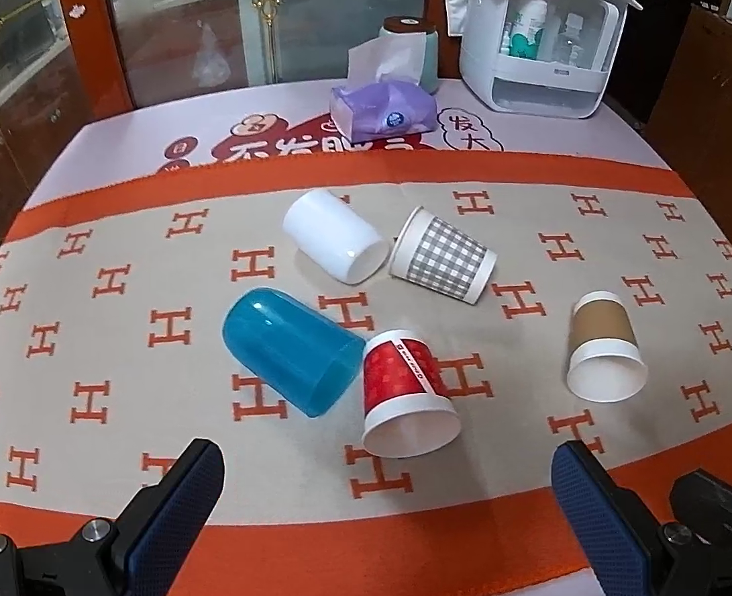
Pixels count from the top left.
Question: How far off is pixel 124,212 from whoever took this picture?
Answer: 468 millimetres

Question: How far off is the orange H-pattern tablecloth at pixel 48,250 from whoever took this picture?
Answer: 433 millimetres

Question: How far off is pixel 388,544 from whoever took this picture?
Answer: 253 millimetres

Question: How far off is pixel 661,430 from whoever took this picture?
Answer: 298 millimetres

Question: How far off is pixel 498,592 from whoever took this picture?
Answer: 227 millimetres

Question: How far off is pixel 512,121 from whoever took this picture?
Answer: 618 millimetres

